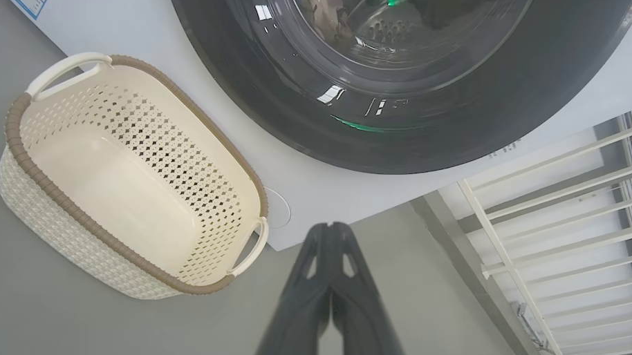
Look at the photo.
- distance between the surface at (x=611, y=242) and the surface at (x=606, y=342) (inches): 36.4
- estimated depth of the white railing at pixel (x=588, y=242) (inches): 57.2
- the door at pixel (x=283, y=90) depth estimate (inches): 15.5
- the surface at (x=224, y=18) vs the basket at pixel (x=126, y=180) nearer: surface at (x=224, y=18)
- farther object (the surface at (x=606, y=342) | the surface at (x=515, y=190)): surface at (x=606, y=342)
- measured depth of the surface at (x=310, y=121) (inches): 16.1
- farther of the surface at (x=611, y=242) and the surface at (x=605, y=30): surface at (x=611, y=242)
